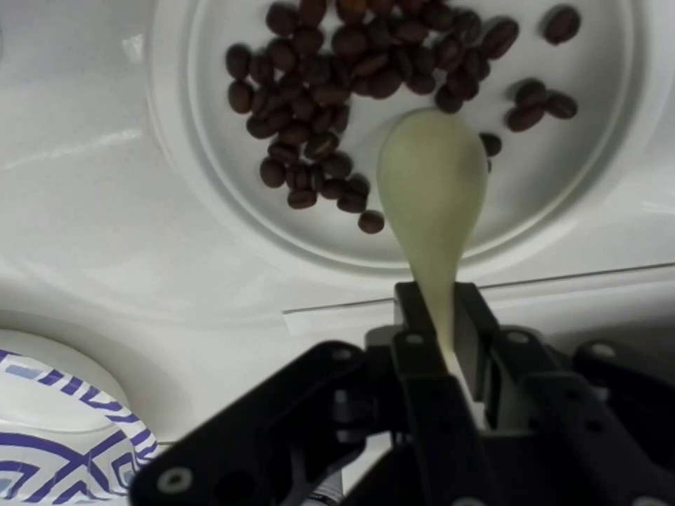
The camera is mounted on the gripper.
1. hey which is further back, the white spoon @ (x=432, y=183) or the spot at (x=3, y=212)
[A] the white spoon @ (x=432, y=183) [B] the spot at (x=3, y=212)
[B]
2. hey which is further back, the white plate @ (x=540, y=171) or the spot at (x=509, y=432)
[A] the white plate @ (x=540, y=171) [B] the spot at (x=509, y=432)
[A]
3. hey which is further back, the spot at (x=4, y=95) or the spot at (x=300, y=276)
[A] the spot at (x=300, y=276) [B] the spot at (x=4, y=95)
[A]
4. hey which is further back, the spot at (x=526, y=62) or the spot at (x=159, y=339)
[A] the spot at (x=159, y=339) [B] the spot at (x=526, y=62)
[A]
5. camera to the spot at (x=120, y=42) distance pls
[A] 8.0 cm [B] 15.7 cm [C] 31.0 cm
[B]
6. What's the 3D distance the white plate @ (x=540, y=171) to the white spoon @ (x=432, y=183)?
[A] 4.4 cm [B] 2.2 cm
[A]
